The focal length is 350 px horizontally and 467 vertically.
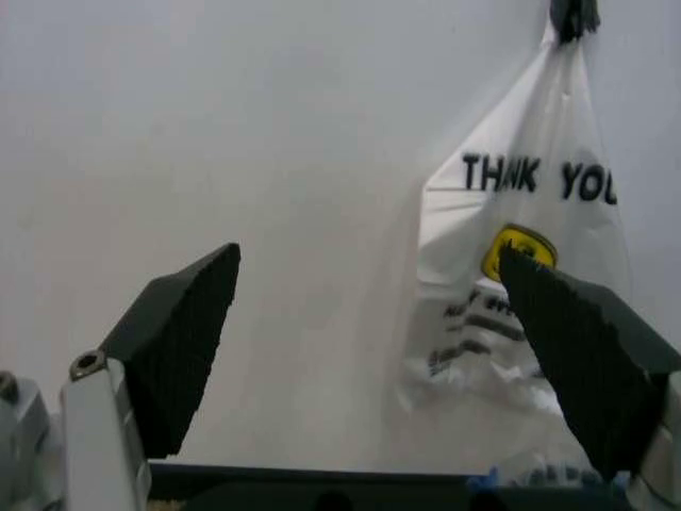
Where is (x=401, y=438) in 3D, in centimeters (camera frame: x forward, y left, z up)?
(55.0, -9.7, -21.5)

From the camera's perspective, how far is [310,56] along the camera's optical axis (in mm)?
384

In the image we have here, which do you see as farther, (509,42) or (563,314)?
(509,42)

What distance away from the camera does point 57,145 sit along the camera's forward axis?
14.94 inches

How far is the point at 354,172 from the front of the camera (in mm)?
424

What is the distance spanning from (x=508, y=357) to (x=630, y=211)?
229 millimetres

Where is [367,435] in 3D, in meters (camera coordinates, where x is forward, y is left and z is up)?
(0.541, -0.042, -0.209)

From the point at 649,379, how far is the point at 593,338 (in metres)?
0.015

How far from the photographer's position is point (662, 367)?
0.236 ft

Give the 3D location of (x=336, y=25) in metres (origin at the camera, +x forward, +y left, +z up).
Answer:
(0.378, 0.005, 0.191)

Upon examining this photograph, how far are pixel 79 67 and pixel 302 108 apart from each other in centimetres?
23.8

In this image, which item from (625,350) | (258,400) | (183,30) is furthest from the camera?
(258,400)

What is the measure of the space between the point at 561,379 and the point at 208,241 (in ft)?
1.327

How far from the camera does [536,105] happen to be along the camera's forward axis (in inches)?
16.26

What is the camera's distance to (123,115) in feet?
1.242

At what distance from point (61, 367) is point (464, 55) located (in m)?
0.592

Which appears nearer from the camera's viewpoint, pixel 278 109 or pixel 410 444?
pixel 278 109

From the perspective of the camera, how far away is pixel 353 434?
537 millimetres

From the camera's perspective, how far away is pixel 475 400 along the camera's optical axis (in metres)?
0.544

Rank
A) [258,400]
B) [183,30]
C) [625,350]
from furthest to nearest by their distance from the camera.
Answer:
1. [258,400]
2. [183,30]
3. [625,350]

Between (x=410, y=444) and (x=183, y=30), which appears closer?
(x=183, y=30)

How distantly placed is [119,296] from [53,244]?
84 millimetres

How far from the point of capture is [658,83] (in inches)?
17.27
